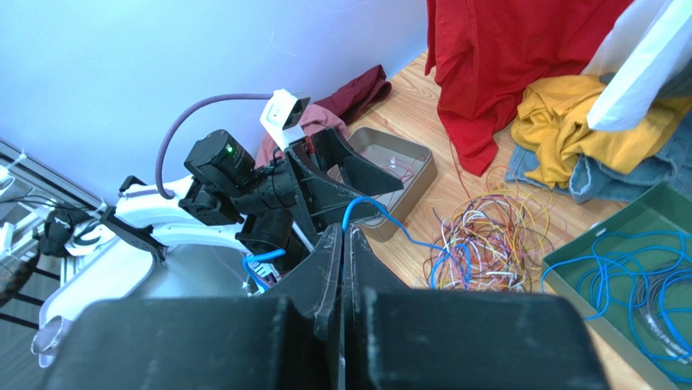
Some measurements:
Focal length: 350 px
Operator: How far is pixel x=496, y=224 from me, looking through this camera?
A) 21.0 in B) 10.3 in
Robot: A
Operator: How far is pixel x=227, y=323 from me, looking through this camera?
A) 2.8 in B) 6.2 in C) 0.6 in D) 1.3 in
Robot: D
Operator: How far is pixel x=501, y=258 from me, looking through this camera?
A) 57.2 in B) 33.7 in C) 19.8 in
Robot: C
Operator: How far is pixel x=232, y=185 from me, looking through this camera?
A) 16.5 in B) 8.6 in
Robot: A
Operator: How far is pixel x=131, y=131 from me, looking through this camera?
A) 41.4 in B) 27.1 in
Robot: B
